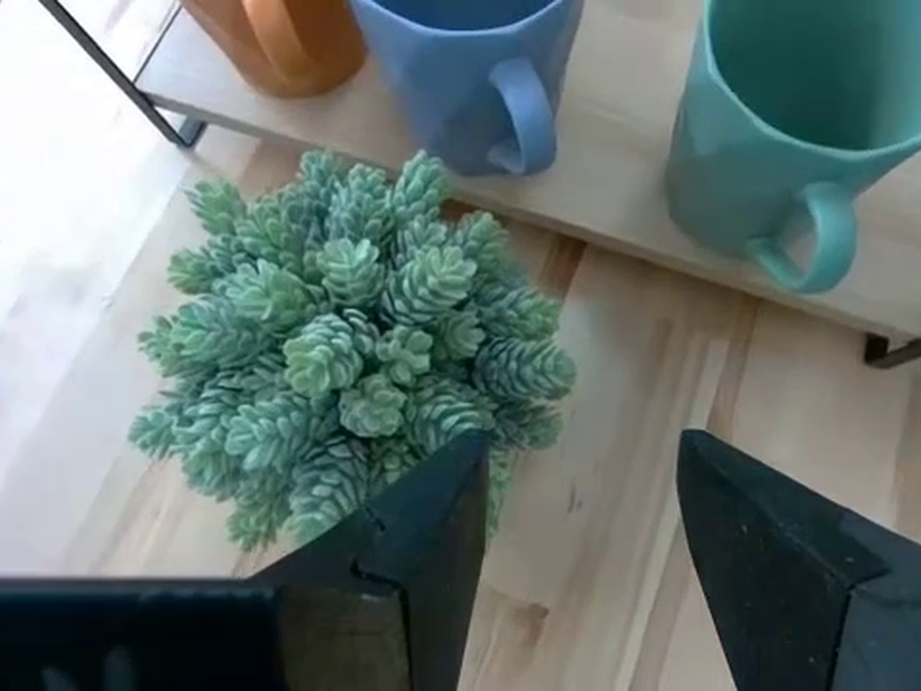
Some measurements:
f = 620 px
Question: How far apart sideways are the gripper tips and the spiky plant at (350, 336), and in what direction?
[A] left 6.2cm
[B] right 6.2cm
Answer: A

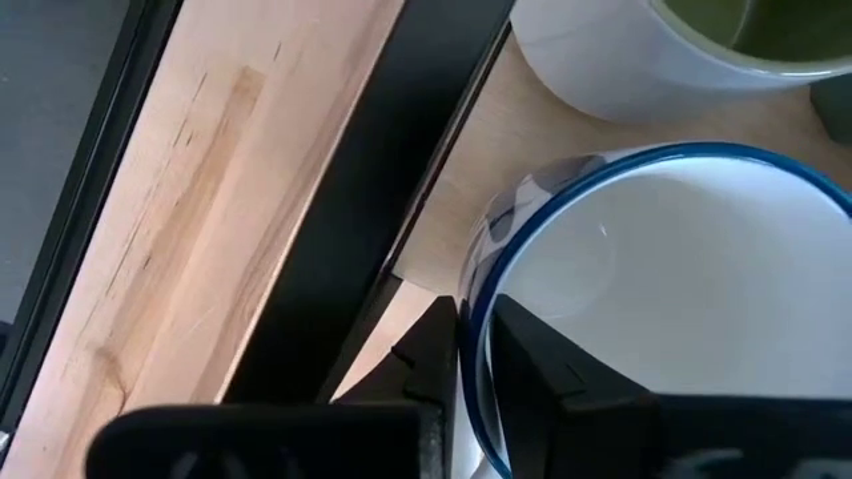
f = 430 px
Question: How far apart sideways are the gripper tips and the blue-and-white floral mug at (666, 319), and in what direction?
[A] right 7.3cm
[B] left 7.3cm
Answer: A

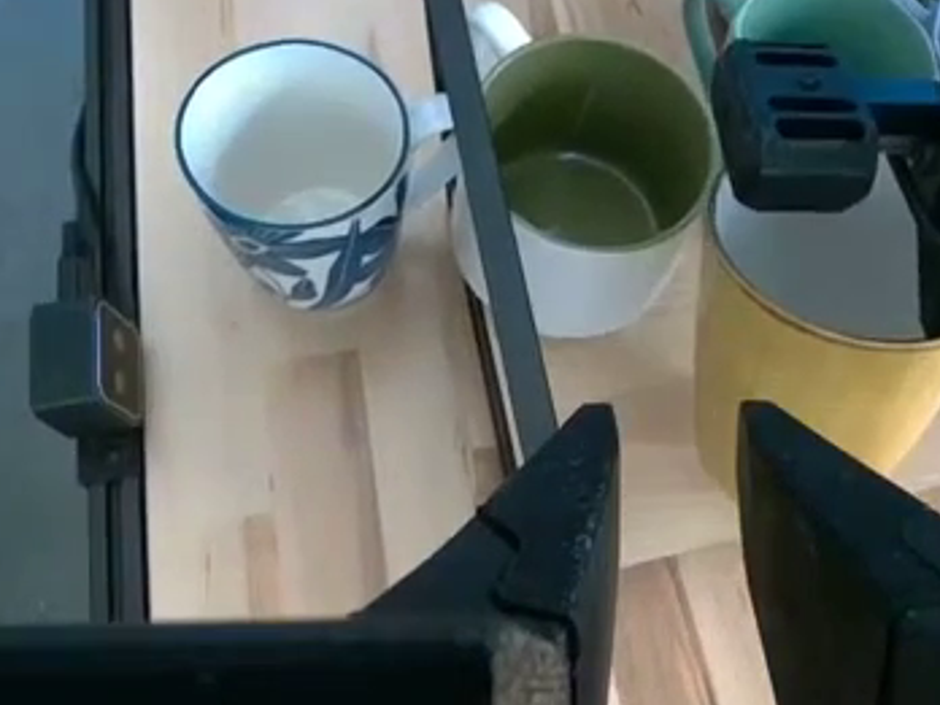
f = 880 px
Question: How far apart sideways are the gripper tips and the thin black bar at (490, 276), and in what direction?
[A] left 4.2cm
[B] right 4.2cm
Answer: A

